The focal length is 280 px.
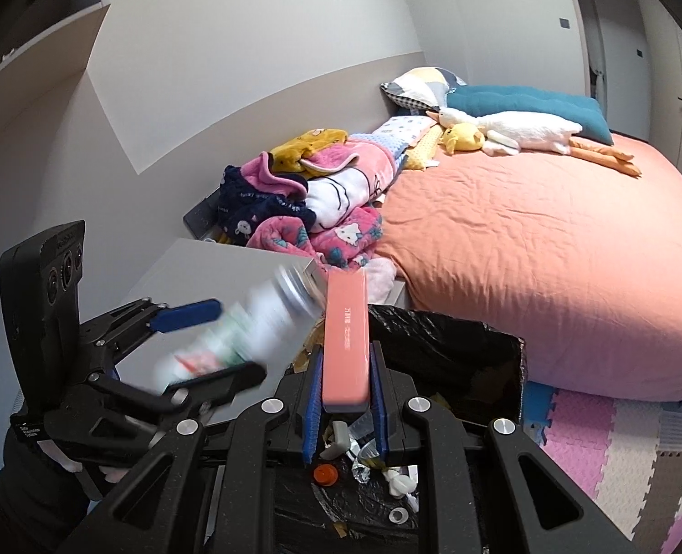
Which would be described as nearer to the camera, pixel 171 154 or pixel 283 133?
pixel 171 154

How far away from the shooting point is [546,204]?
73.6cm

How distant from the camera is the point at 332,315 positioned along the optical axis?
0.393 ft

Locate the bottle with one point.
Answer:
(237, 336)

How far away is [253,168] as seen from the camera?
64.4cm

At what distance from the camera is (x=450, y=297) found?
710 millimetres

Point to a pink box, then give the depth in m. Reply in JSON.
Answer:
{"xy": [347, 331], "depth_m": 0.115}

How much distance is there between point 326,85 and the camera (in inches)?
40.67

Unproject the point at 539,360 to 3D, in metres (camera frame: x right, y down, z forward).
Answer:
(0.568, 0.239, 0.629)

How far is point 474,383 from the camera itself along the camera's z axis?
1.395 ft

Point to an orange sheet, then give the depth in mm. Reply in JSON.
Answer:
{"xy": [529, 249], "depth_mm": 648}

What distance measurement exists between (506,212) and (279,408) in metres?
0.93

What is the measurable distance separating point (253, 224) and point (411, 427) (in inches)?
25.40

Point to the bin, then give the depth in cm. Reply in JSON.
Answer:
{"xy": [460, 340], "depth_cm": 36.2}

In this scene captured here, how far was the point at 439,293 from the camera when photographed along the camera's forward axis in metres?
0.72

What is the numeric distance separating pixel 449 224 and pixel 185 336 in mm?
760

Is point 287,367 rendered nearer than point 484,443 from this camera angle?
No

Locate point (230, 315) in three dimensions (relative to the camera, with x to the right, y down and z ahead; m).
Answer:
(-0.161, 0.055, 0.384)

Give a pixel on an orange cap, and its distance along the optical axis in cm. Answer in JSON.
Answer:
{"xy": [325, 475], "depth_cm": 41.4}

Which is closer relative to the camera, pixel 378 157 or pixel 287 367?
pixel 287 367

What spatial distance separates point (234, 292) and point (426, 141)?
1.19m

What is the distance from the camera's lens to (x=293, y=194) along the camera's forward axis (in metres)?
0.64
